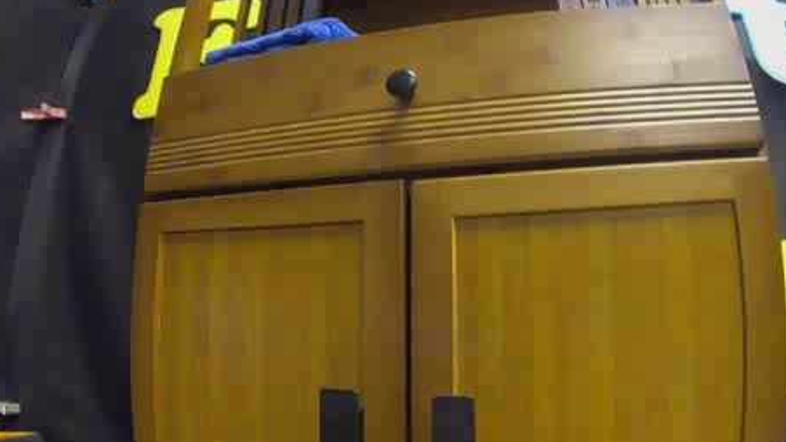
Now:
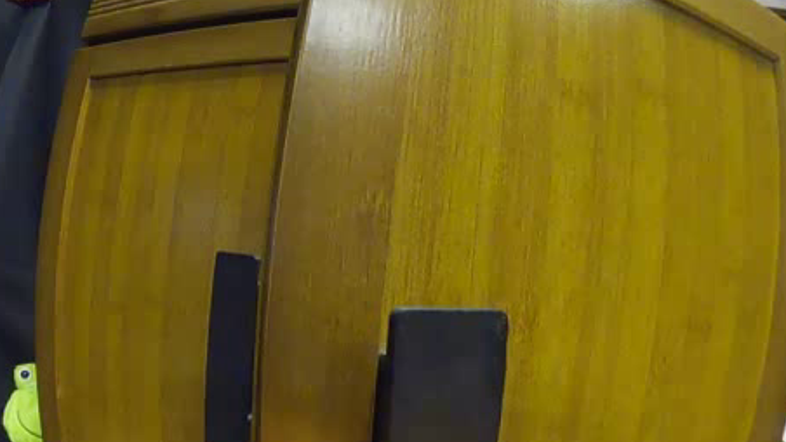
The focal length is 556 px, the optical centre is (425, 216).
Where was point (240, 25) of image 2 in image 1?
[304, 189]
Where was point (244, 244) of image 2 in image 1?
[339, 380]
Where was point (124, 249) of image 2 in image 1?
[222, 384]
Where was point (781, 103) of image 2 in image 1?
[752, 229]
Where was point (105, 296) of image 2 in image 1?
[207, 423]
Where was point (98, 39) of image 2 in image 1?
[163, 195]
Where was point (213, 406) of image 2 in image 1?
out of view
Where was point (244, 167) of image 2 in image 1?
[326, 314]
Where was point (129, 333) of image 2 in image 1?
out of view
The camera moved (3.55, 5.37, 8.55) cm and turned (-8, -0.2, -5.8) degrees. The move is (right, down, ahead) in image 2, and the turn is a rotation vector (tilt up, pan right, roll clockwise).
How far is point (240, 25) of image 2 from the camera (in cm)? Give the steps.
In image 1: (304, 189)
Lens distortion: too large to triangulate
Depth by eye ≈ 35.3 cm
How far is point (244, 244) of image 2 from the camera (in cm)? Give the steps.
In image 1: (339, 380)
Lens distortion: too large to triangulate
Depth by eye ≈ 33.6 cm
